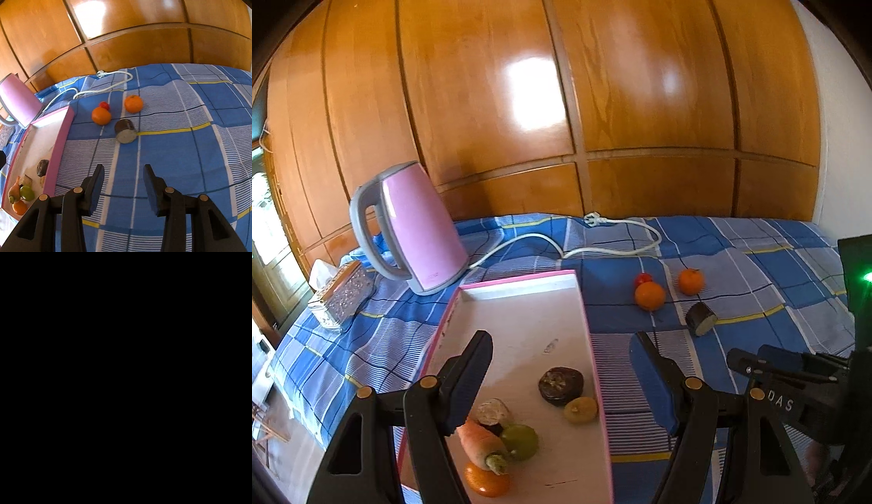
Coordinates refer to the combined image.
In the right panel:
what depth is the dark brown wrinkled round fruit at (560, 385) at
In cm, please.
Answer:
19.6 cm
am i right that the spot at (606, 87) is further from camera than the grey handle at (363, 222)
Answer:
yes
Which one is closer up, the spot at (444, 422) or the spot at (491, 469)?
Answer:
the spot at (444, 422)
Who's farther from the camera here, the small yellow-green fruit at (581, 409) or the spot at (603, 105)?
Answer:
the spot at (603, 105)
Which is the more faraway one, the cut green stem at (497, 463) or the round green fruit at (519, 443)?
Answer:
the round green fruit
